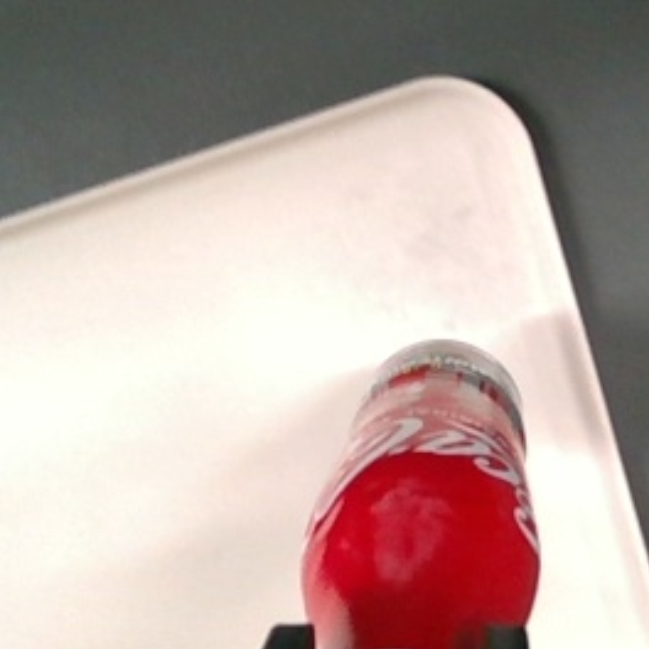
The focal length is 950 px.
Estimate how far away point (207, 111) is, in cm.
35.6
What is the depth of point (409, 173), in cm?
35.1
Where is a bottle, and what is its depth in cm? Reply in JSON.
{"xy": [419, 556], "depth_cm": 16.3}
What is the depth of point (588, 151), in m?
0.34
